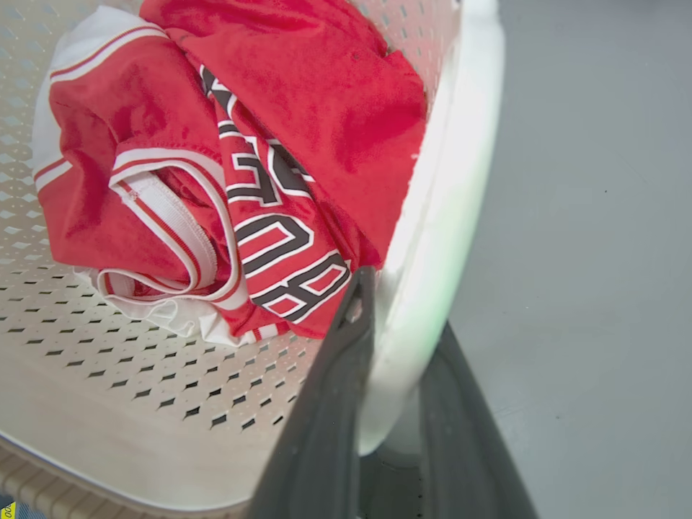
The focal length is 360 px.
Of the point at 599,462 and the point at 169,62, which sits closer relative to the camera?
the point at 169,62

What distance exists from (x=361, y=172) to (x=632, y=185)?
0.34m

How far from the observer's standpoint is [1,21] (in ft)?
0.75

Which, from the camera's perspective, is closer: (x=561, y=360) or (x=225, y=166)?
(x=225, y=166)

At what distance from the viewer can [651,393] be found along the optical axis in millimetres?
314

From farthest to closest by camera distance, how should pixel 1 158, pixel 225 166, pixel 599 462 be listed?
pixel 599 462 > pixel 1 158 > pixel 225 166

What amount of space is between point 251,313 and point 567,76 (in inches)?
15.58

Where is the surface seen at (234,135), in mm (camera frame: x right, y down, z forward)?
(-57, -64, 189)

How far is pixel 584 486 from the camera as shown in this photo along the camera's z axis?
12.60 inches

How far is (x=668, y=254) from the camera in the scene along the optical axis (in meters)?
0.33

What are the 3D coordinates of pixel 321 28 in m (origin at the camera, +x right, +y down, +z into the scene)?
(-0.013, -0.125, 0.192)

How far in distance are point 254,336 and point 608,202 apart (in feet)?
1.22

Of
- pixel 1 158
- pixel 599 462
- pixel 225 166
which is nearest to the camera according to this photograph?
pixel 225 166

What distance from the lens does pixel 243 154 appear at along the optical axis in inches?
7.44

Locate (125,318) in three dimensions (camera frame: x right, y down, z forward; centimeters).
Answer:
(-12.8, 3.5, 22.0)

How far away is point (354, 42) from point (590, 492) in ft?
1.43

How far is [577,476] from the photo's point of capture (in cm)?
32.2

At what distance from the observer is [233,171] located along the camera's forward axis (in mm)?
188

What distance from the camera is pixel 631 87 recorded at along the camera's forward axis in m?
0.34

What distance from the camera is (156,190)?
0.699ft

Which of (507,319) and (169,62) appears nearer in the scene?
(169,62)

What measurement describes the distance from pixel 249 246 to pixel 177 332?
7.2cm

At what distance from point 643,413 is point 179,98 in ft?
1.51
